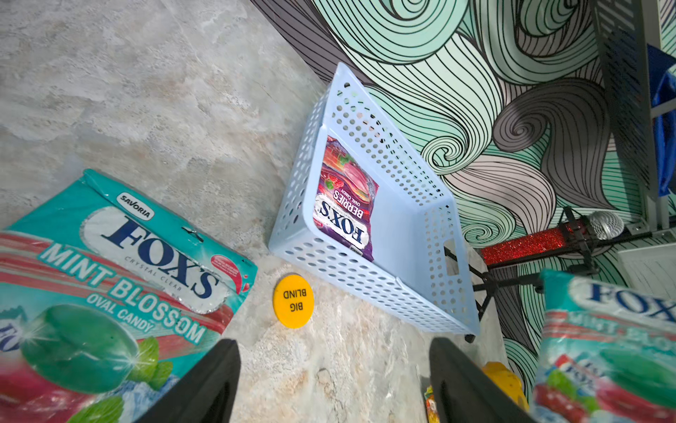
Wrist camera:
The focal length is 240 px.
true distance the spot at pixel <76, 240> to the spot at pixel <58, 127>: 8.6 cm
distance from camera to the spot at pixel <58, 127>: 16.6 cm
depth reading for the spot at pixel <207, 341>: 16.9 cm
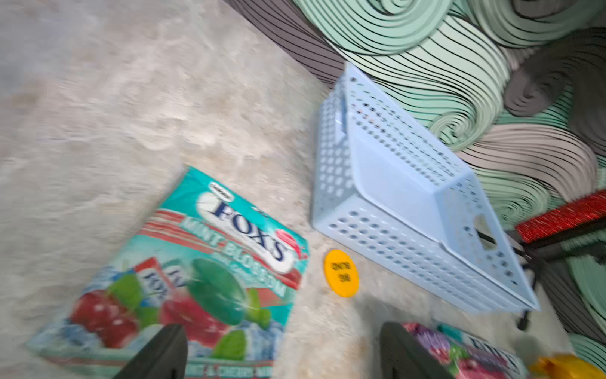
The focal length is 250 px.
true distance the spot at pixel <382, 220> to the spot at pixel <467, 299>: 23.0 cm
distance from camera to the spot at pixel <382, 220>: 25.2 cm
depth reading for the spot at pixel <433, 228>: 48.3 cm
